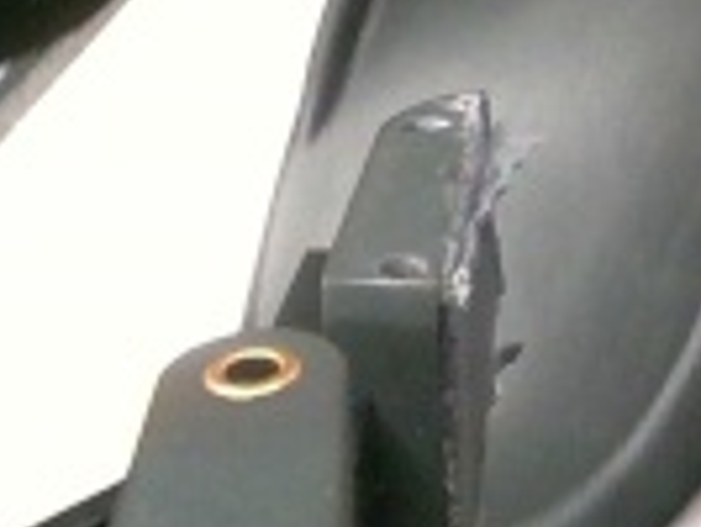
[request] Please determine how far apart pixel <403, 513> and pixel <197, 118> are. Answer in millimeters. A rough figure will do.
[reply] 431 mm
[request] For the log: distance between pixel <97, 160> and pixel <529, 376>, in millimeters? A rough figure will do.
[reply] 363 mm
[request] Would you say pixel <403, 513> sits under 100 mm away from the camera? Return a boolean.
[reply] True
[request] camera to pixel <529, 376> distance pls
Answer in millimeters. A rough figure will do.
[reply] 183 mm
